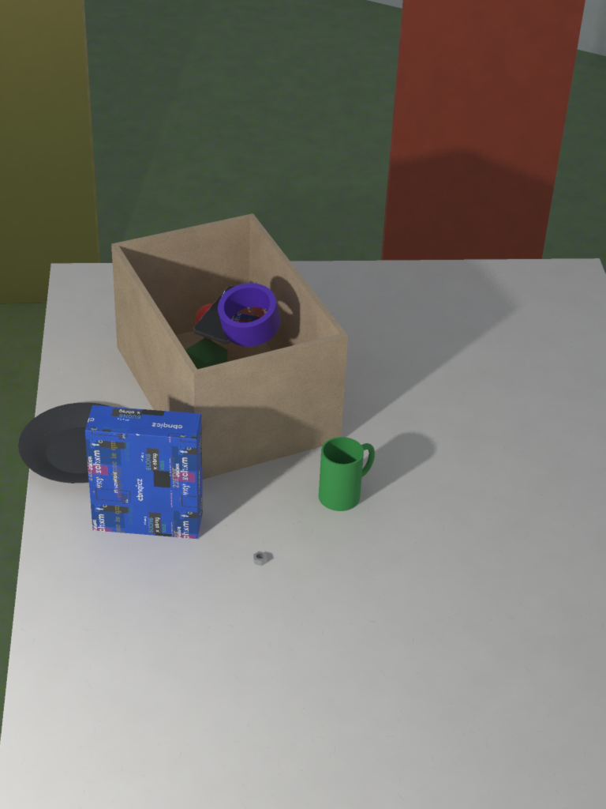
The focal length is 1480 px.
If you measured straight from the mug seen at (x=342, y=472) to the surface at (x=436, y=192) with a ruler, what would you get, in feet? 4.9
How far away from the viewer does the mug seen at (x=342, y=472) sit, in feet? 7.5
Give me the direct distance from the box seen at (x=145, y=471) to the surface at (x=50, y=450). In feet, please. 0.9
